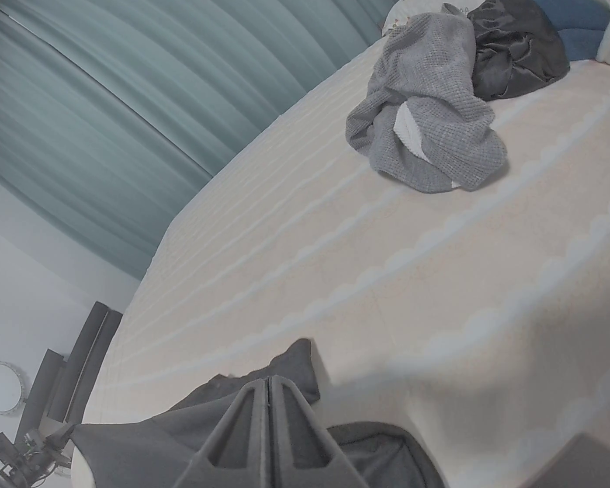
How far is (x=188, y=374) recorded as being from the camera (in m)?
0.255

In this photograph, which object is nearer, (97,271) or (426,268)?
(426,268)

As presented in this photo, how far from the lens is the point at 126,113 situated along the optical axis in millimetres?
1034

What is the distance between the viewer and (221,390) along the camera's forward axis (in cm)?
19.1

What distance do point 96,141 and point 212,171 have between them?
90.4cm

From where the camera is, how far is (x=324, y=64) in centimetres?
104.8

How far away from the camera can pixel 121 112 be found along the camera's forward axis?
3.354ft

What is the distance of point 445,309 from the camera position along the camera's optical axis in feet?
0.457

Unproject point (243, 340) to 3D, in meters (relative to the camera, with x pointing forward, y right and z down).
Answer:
(0.236, -0.068, 0.110)

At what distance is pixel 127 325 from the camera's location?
633 millimetres

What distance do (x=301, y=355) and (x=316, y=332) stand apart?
0.082ft

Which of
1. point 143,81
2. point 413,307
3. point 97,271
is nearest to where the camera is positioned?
point 413,307

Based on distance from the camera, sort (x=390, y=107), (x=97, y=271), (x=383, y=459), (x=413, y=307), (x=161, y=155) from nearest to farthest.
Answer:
(x=383, y=459)
(x=413, y=307)
(x=390, y=107)
(x=161, y=155)
(x=97, y=271)

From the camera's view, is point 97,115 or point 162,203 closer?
point 97,115

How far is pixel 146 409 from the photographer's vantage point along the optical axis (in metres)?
0.260

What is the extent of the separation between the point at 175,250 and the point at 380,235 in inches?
29.14

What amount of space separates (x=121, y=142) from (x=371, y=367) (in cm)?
179.4

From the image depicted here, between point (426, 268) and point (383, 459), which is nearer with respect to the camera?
point (383, 459)

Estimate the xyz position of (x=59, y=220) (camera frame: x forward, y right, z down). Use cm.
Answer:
(136.2, -227.4, -29.3)

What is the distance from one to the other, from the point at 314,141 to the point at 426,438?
0.493 m

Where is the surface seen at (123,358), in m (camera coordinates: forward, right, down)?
(0.465, -0.510, 0.325)

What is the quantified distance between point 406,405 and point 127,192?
201.1 centimetres

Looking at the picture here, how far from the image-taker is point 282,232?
12.69 inches
